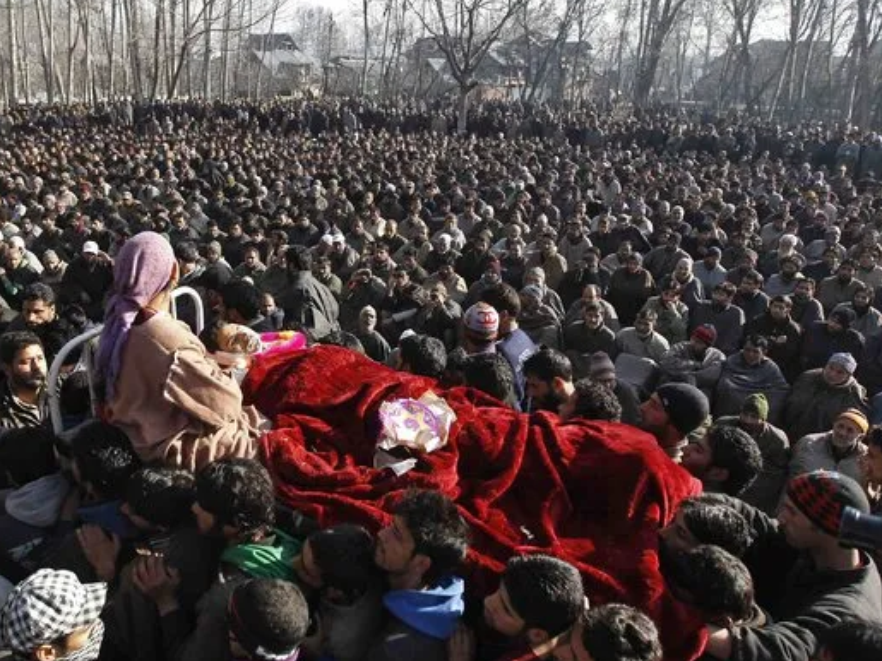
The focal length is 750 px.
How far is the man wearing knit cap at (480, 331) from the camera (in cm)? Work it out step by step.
Endpoints: (480, 301), (480, 353)
True span ≈ 29.9 cm
Span in the image = 353 − 301 = 52 px
Distance from the camera = focal length × true span ÷ span in the image = 750 × 29.9 ÷ 52 = 431.2 cm
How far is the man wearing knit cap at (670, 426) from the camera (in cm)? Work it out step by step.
Endpoints: (696, 386), (657, 443)
True span ≈ 29.9 cm
Span in the image = √((696 − 657)² + (443 − 386)²) = 69 px
Distance from the camera = focal length × true span ÷ span in the image = 750 × 29.9 ÷ 69 = 325.0 cm
